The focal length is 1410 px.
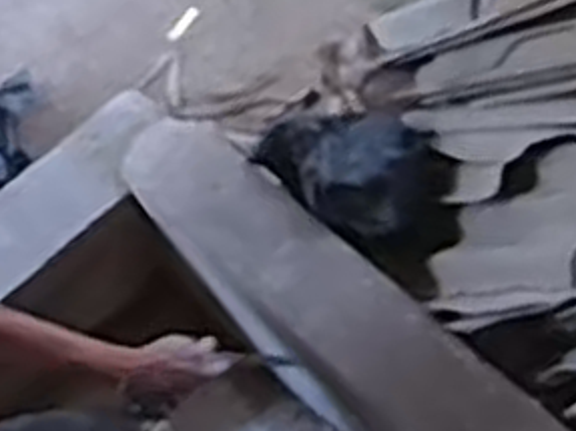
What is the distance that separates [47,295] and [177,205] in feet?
0.760

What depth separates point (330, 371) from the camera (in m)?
1.801

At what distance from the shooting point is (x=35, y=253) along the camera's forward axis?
2.031 meters

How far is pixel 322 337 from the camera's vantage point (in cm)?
180.6

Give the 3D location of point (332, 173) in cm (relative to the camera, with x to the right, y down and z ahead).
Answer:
(6.0, -5.6, 188.3)

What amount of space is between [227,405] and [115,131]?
42.9cm

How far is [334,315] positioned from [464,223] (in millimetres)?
211

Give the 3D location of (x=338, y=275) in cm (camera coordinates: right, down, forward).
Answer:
(6.7, 7.9, 185.9)

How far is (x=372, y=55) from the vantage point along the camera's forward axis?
211.3 centimetres

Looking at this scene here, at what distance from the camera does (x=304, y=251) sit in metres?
1.873

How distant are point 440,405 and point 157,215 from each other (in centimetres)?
51.7

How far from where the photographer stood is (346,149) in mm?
1910

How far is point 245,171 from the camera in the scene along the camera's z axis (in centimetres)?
199.1

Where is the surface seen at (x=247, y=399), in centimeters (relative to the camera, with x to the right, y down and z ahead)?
(-5.6, 26.5, 204.5)

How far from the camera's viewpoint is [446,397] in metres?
1.737

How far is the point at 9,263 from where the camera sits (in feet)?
6.628
